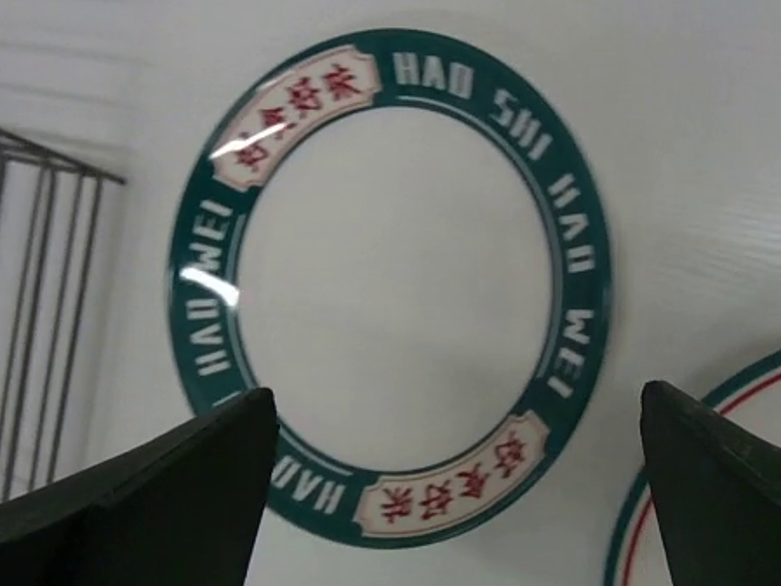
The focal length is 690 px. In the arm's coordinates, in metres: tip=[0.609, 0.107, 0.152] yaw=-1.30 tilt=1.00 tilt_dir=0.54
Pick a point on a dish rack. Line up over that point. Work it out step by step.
Dish rack: pixel (16, 214)
Going straight down, the gripper lands at: (576, 383)
Gap right in the picture ≈ -0.319 m
Gap up in the picture ≈ 0.091 m
Picture right, in the arm's axes = (cos(yaw), sin(yaw)) = (cos(-1.30), sin(-1.30)) = (0.267, -0.964)
Picture up, in the arm's axes = (-sin(yaw), cos(yaw)) = (0.964, 0.267)
Move = gap right × picture right + gap up × picture up = -0.319 × (0.267, -0.964) + 0.091 × (0.964, 0.267) = (0.003, 0.332) m
Target = tip + move = (0.609, 0.107) + (0.003, 0.332) = (0.612, 0.439) m
Length of the move = √(0.003² + 0.332²) = 0.332 m
Lined up before the move (within 0.02 m)? 0.332 ≥ 0.02, so no
